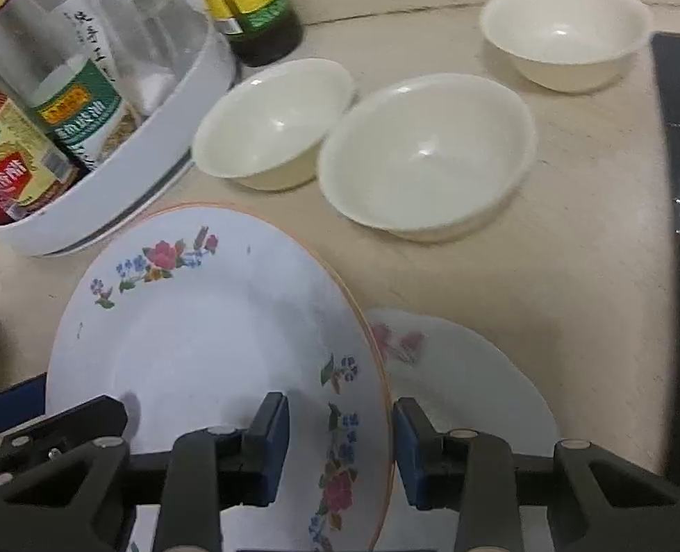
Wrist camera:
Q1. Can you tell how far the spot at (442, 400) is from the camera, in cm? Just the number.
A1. 21.2

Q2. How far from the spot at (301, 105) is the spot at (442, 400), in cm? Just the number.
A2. 24.4

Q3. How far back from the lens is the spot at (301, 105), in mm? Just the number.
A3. 364

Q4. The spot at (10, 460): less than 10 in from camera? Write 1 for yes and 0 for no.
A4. 1

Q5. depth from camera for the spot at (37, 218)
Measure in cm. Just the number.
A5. 35.6

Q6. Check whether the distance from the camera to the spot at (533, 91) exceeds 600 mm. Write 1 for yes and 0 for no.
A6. 0

